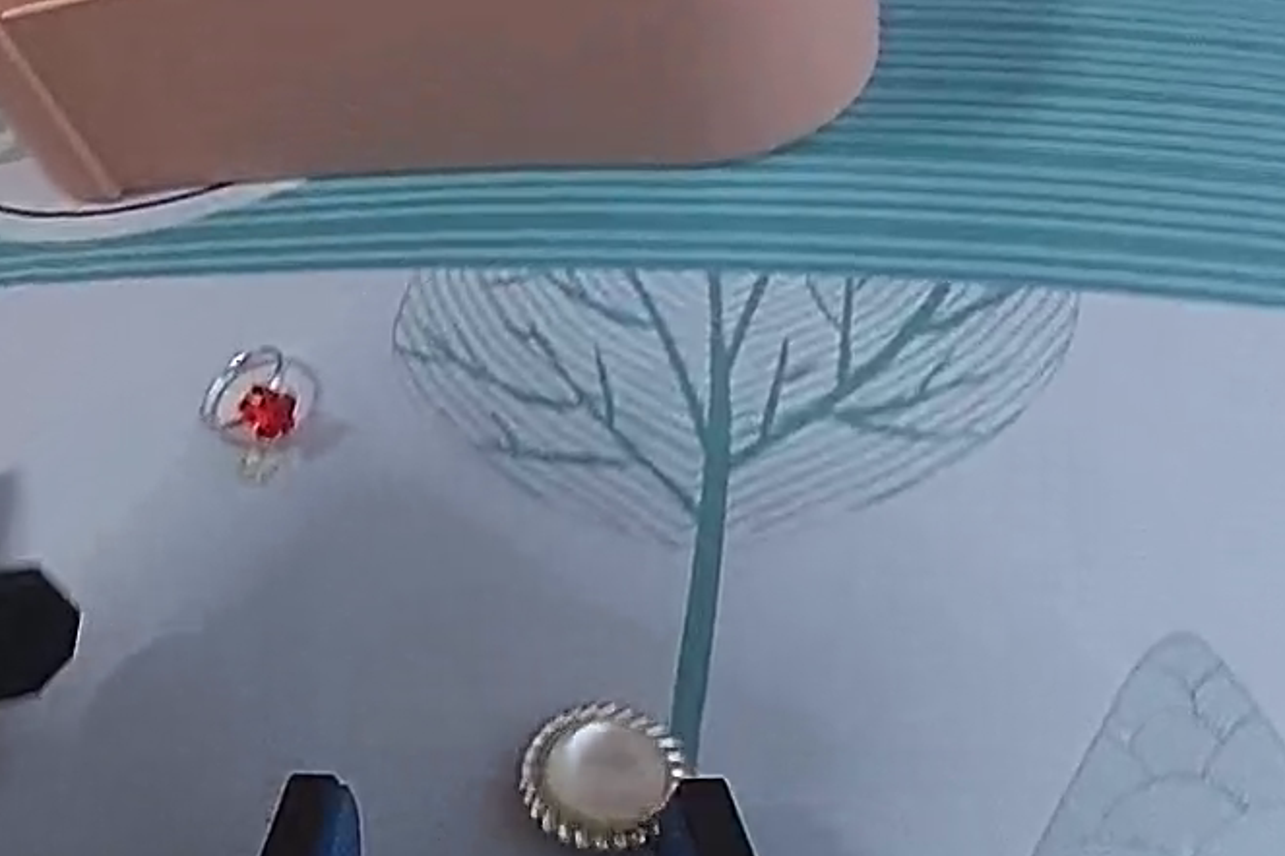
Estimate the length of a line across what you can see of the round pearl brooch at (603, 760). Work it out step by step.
Real size ~ 1.9 cm
Opposite edges: (562, 842), (632, 706)
Size in the image = sqrt((632 - 562)**2 + (842 - 706)**2) = 153 px
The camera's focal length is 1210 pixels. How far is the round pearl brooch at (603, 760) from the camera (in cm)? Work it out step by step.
Depth = focal length * real size / size in the image = 1210 * 1.9 / 153 = 15.0 cm
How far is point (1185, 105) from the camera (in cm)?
18.2
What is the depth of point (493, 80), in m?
0.195
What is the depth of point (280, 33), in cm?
19.6
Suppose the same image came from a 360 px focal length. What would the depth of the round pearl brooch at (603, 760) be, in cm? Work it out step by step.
Depth = focal length * real size / size in the image = 360 * 1.9 / 153 = 4.5 cm
